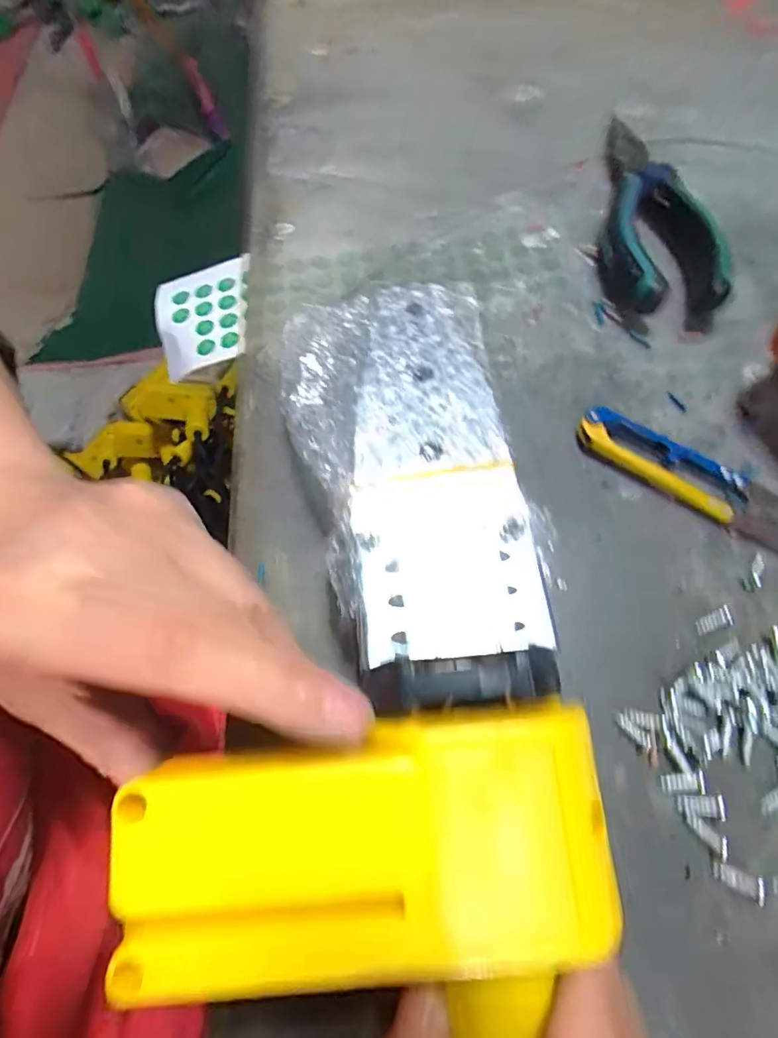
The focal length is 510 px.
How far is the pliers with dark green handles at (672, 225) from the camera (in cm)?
26.2
